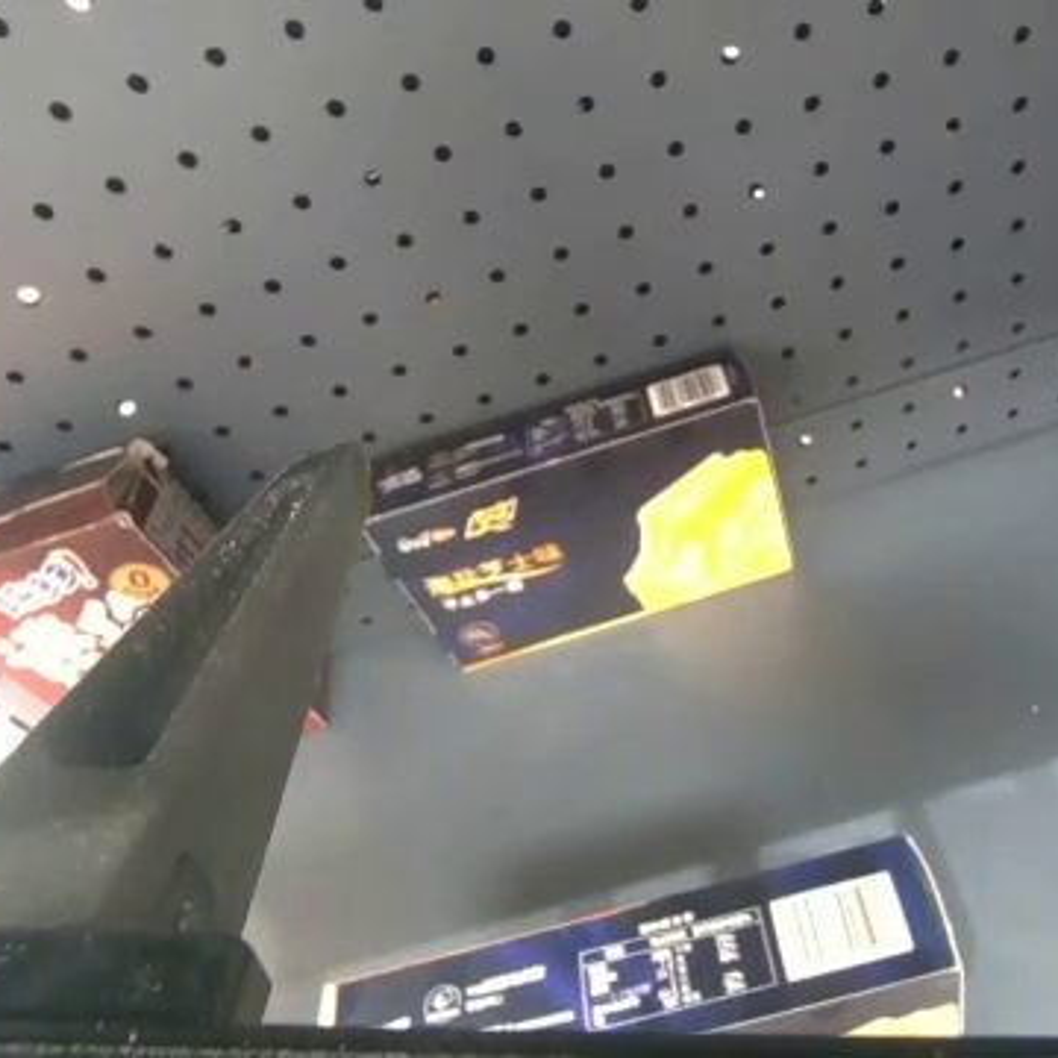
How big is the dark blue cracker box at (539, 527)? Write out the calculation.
Actual size ≈ 16.3 cm
Opposite edges: (389, 575), (767, 456)
Size in pixels = √((767 - 389)² + (575 - 456)²) = 396 px
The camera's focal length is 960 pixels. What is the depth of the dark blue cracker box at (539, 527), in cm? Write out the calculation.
Depth = focal length · actual size / size in pixels = 960 · 16.3 / 396 = 39.5 cm
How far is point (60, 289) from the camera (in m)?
0.33
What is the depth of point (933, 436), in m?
0.45
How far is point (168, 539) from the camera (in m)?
0.36
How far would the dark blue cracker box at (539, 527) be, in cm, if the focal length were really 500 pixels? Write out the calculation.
Depth = focal length · actual size / size in pixels = 500 · 16.3 / 396 = 20.6 cm
